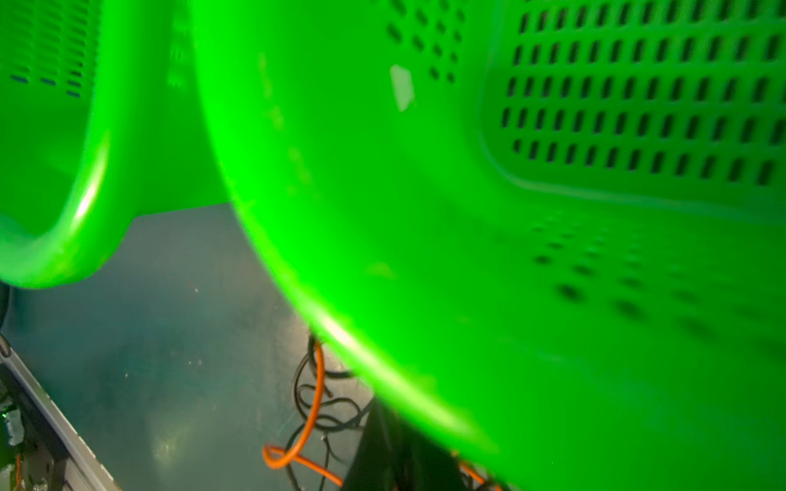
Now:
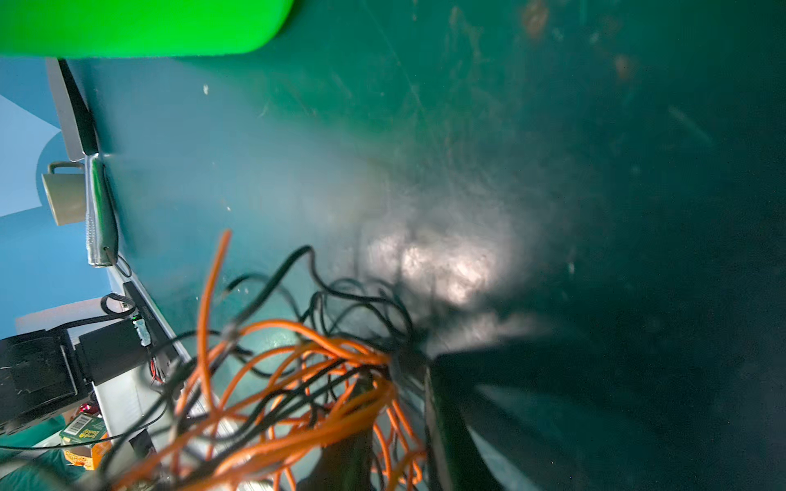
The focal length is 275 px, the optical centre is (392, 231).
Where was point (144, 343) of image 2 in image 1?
[14, 441]
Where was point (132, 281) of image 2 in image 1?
[6, 364]
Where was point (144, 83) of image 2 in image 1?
hidden
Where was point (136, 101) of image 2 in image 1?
hidden
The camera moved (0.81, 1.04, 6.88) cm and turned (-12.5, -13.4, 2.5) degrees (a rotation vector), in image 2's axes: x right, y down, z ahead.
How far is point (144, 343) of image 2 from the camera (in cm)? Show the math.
Match in image 1: (14, 441)
Lens distortion: small, but non-square pixels can throw off triangulation
Depth by eye ≈ 37.3 cm
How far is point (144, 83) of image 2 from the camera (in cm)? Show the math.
Match in image 1: hidden, so can't triangulate
Depth by eye ≈ 21.1 cm
